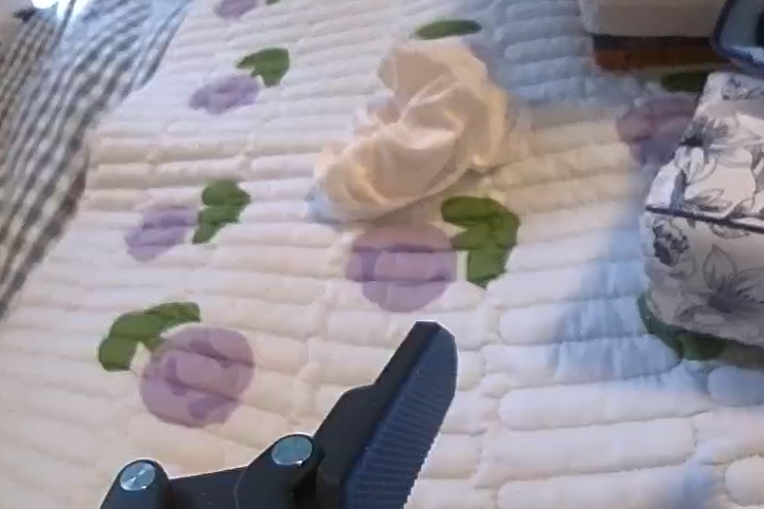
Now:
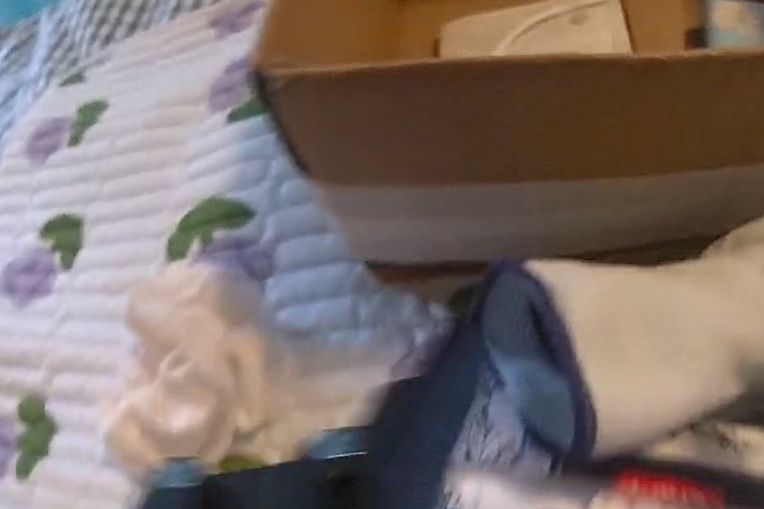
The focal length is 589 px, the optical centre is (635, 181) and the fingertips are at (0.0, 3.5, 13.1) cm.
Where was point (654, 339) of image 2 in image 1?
out of view
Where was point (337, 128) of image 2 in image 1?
out of view
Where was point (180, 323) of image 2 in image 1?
[446, 57]
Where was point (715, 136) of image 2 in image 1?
out of view
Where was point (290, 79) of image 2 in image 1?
out of view
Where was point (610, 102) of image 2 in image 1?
out of view
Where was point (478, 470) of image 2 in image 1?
[735, 102]
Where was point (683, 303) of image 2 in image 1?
out of view
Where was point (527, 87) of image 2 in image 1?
out of view
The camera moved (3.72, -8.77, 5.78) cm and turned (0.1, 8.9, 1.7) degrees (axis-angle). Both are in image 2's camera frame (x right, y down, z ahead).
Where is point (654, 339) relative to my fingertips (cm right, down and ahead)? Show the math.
In image 1: out of view, so can't triangulate
Depth ≈ 12.1 cm
Right of the camera ≈ 0.4 cm
Down from the camera ≈ 3.4 cm
From the fingertips = (right, down, depth) - fingertips = (0.4, 3.4, 12.1) - (0.0, 3.5, 13.1) = (0.4, -0.1, -1.0) cm
Would closing now pinch that exact spot? yes
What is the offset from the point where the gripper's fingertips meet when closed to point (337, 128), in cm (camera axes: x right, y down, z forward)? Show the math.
In image 1: out of view, so can't triangulate
Depth ≈ 12.6 cm
Right of the camera ≈ -7.0 cm
Down from the camera ≈ -1.2 cm
From the fingertips = (right, down, depth) - fingertips = (-7.0, -1.2, 12.6) - (0.0, 3.5, 13.1) = (-7.0, -4.7, -0.5) cm
Would closing now pinch that exact spot? no
